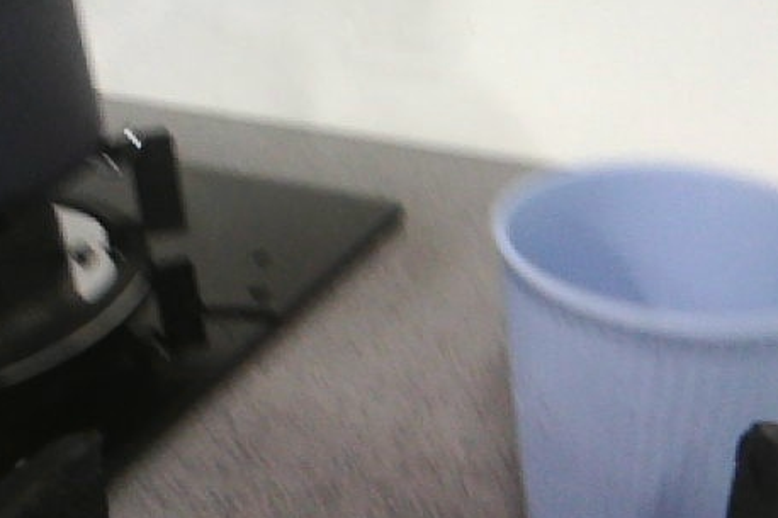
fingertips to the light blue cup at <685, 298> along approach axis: 124 millimeters
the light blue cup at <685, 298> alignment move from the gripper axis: 76 millimeters right, then 24 millimeters down
